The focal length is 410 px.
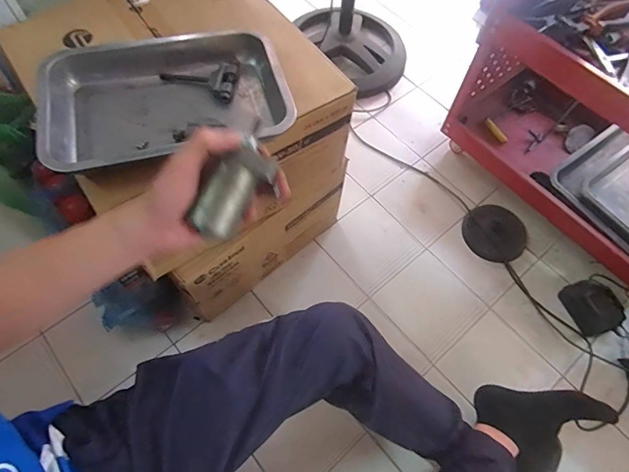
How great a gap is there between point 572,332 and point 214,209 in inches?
34.97

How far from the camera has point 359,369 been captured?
604mm

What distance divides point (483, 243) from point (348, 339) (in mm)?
563

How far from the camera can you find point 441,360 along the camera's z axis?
0.882 metres

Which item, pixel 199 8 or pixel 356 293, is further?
pixel 356 293

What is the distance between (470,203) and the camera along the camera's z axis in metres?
1.071

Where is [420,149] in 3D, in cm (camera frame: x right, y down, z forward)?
(29.9, -24.2, 115.1)

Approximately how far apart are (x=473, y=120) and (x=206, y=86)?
0.770 m

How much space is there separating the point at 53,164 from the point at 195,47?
0.872 feet

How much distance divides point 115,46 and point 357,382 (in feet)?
1.952

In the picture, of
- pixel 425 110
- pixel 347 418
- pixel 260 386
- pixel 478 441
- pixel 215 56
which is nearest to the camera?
pixel 260 386

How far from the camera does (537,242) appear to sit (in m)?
1.021

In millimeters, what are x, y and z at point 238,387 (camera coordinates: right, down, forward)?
(-94, 186, 502)

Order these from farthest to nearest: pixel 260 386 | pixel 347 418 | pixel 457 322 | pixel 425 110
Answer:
pixel 425 110, pixel 457 322, pixel 347 418, pixel 260 386

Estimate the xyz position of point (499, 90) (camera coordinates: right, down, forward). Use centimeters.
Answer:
(50.3, -39.6, 111.0)

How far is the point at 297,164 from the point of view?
0.672 metres

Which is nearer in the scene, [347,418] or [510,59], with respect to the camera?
[347,418]

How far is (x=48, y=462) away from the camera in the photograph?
1.313 feet

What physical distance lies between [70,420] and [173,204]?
292 mm

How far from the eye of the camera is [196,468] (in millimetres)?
448

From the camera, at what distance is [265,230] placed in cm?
77.8

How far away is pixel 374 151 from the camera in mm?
1133

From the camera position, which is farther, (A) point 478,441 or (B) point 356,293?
(B) point 356,293
